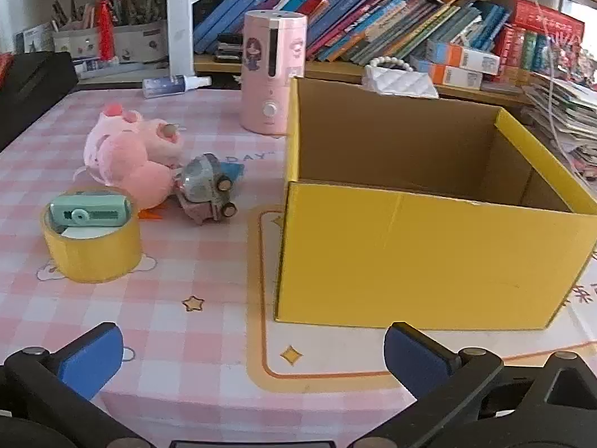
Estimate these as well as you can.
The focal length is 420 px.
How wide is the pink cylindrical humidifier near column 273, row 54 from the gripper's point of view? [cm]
8.1 cm
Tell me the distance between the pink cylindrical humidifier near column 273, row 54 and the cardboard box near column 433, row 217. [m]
0.344 m
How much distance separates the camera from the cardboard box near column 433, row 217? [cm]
23.4 cm
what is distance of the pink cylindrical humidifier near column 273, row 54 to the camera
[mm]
495 mm
